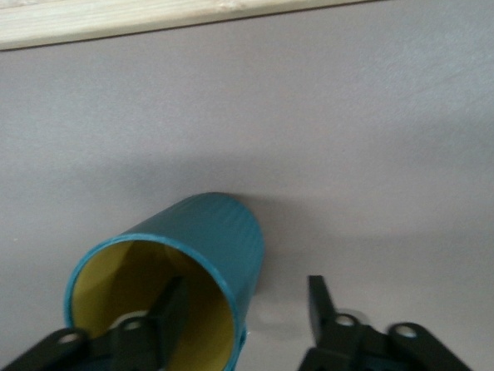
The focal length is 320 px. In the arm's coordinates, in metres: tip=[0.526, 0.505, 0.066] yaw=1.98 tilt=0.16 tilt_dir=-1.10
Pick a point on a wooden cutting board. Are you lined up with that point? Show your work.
Wooden cutting board: at (46, 7)
Going straight down, the gripper lands at: (246, 289)
Error right in the picture ≈ -0.134 m
Error up in the picture ≈ 0.158 m
Picture right, in the arm's axes = (cos(yaw), sin(yaw)) = (cos(1.98), sin(1.98)) = (-0.398, 0.917)
Picture up, in the arm's axes = (-sin(yaw), cos(yaw)) = (-0.917, -0.398)
Move = error right × picture right + error up × picture up = -0.134 × (-0.398, 0.917) + 0.158 × (-0.917, -0.398) = (-0.092, -0.186) m
Goal = tip + move = (0.526, 0.505) + (-0.092, -0.186) = (0.434, 0.319) m
Distance to move = √((-0.092)² + (-0.186)²) = 0.208 m
Lined up (within 0.02 m)? 0.208 ≥ 0.02, so no
